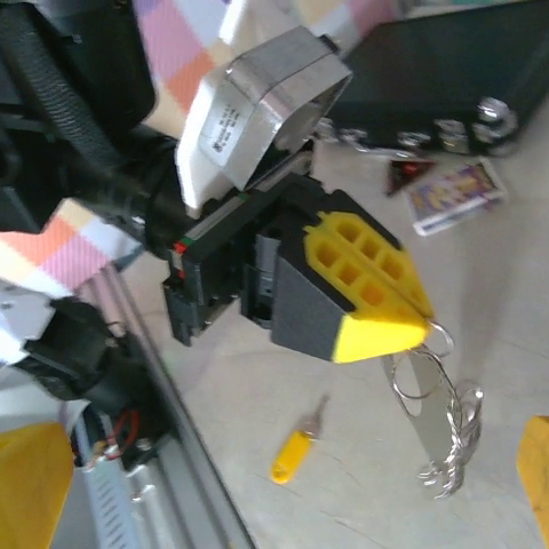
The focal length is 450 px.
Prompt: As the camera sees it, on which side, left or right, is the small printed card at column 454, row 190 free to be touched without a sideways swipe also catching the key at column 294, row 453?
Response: Right.

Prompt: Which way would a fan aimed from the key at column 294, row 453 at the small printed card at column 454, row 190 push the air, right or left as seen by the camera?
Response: Right.

